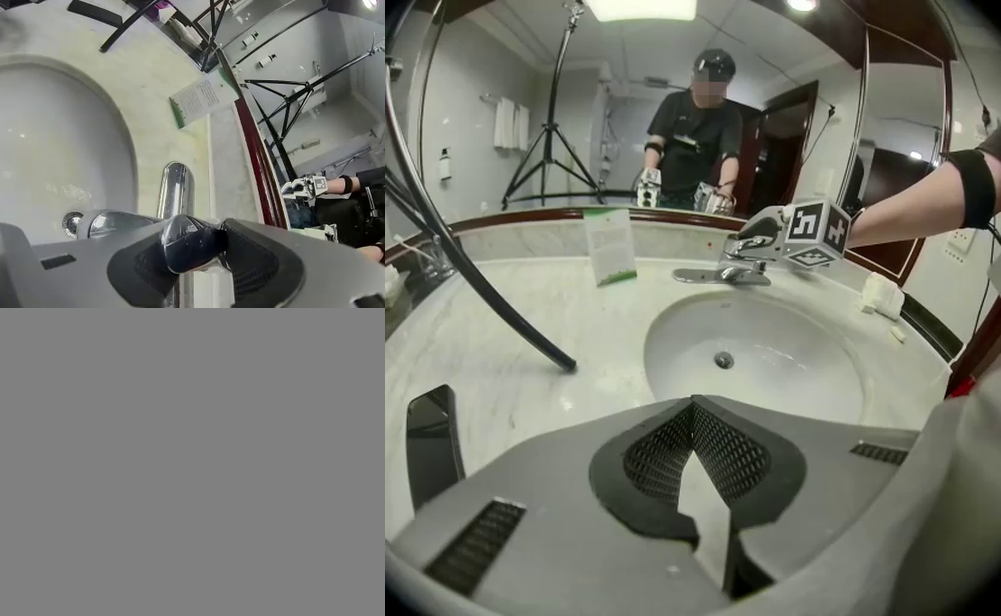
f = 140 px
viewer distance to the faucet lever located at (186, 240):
8.5 cm.
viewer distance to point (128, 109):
22.5 cm.
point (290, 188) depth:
53.9 cm.
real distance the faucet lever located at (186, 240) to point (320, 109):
206.2 cm.
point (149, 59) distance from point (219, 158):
34.2 cm.
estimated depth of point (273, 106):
136.6 cm.
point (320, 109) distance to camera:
123.2 cm.
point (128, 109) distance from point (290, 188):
69.2 cm.
